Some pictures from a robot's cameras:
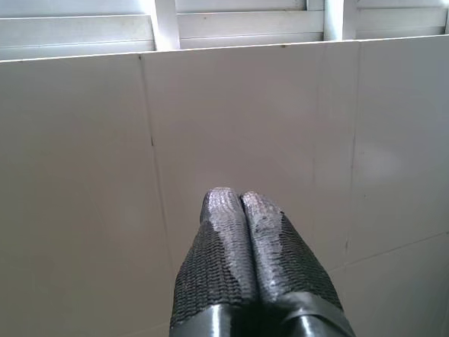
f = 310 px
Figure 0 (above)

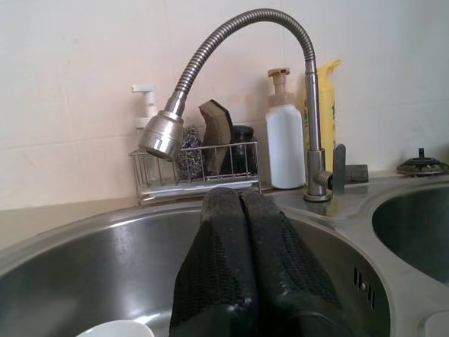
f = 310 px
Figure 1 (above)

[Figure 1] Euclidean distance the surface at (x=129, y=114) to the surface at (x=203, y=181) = 18 cm
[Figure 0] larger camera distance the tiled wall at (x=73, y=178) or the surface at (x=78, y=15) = The surface at (x=78, y=15)
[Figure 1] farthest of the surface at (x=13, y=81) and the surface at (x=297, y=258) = The surface at (x=13, y=81)
